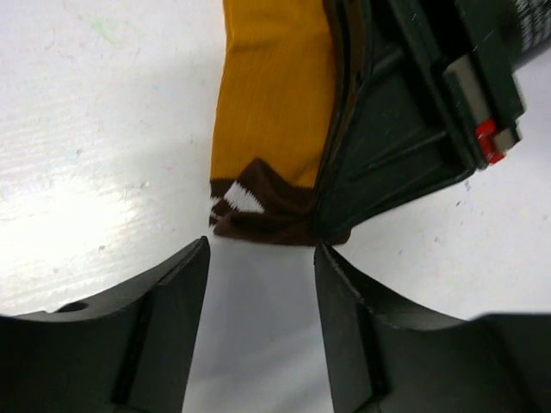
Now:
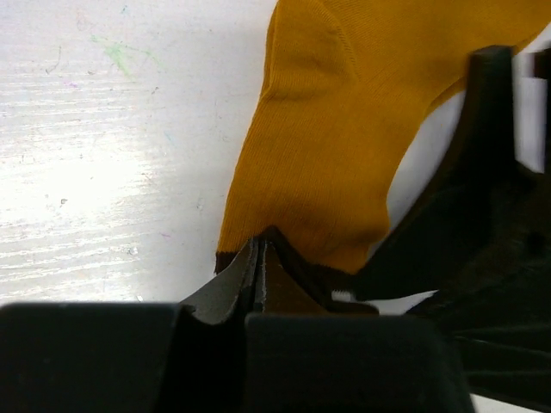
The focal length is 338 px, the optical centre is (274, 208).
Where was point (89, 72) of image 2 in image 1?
[81, 44]
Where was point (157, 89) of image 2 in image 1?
[139, 50]
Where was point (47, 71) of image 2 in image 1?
[47, 48]
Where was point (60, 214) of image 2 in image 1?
[78, 162]
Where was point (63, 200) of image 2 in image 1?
[79, 151]
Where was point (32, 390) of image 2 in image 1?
on the gripper
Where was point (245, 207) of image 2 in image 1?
[232, 134]
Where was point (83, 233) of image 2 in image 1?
[100, 175]
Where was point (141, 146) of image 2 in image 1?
[135, 98]
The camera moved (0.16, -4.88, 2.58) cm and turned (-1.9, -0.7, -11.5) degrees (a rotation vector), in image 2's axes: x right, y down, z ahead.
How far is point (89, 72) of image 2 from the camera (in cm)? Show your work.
Match in image 1: (81, 44)
Lens distortion: small
Corrected for the turn = (81, 44) rotated by (1.9, 0.7, 11.5) degrees = (121, -4)
Shift in y = -4 − 72 = -76 px
Pixels from centre = -4 − 208 = -212 px
Depth = (focal length × move down − pixels from centre × move ahead) ÷ shift = (338 × (-4.88) − (-212) × 2.58) ÷ (-76) = (-1649.44 − (-546.96)) ÷ (-76) = -1102.48 ÷ (-76) = 14.5 cm
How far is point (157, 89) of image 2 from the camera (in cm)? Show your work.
Match in image 1: (139, 50)
Lens distortion: small
Corrected for the turn = (139, 50) rotated by (1.9, 0.7, 11.5) degrees = (177, 13)
Shift in y = 13 − 89 = -76 px
Pixels from centre = 13 − 208 = -195 px
Depth = (focal length × move down − pixels from centre × move ahead) ÷ shift = (338 × (-4.88) − (-195) × 2.58) ÷ (-76) = (-1649.44 − (-503.1)) ÷ (-76) = -1146.34 ÷ (-76) = 15.1 cm
